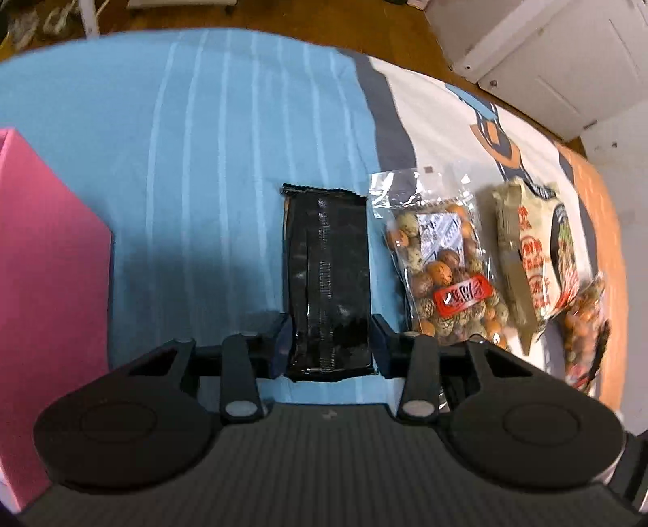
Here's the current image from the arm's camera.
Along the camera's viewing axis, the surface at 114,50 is 17 centimetres out.
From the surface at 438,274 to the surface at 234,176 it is 15 centimetres.
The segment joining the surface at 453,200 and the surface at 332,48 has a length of 19 centimetres.
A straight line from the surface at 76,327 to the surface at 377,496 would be 14 centimetres long.
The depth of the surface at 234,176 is 19 centimetres.
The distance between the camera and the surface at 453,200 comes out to 24 centimetres.
